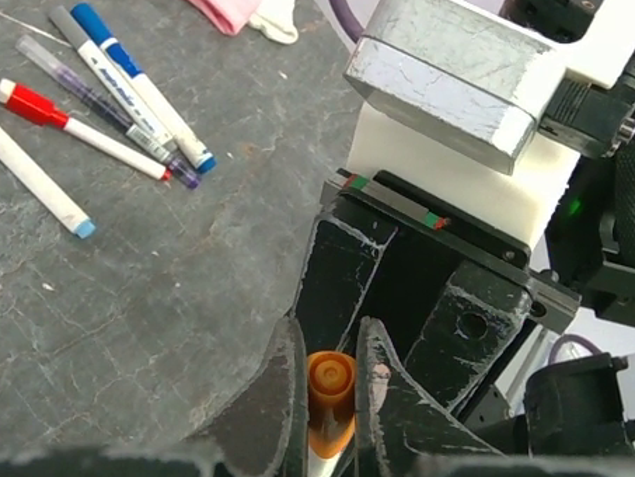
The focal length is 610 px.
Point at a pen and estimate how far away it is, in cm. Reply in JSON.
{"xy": [84, 14], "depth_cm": 41.5}
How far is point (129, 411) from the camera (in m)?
0.322
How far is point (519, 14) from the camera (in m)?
0.191
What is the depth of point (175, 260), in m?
0.389
